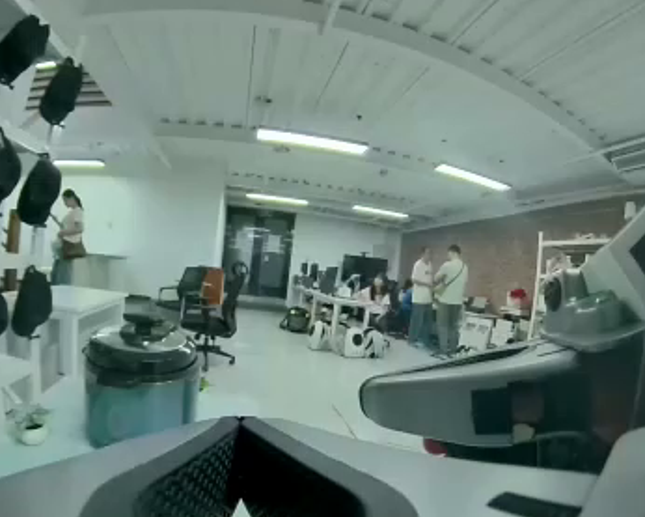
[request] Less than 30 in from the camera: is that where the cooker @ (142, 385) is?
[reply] yes
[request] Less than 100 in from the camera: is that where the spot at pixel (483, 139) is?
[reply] no
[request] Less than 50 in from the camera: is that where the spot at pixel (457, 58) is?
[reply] no
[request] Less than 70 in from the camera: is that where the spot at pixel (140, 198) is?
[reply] no
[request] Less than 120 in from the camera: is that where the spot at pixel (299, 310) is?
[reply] no
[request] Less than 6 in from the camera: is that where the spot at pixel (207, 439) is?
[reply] yes
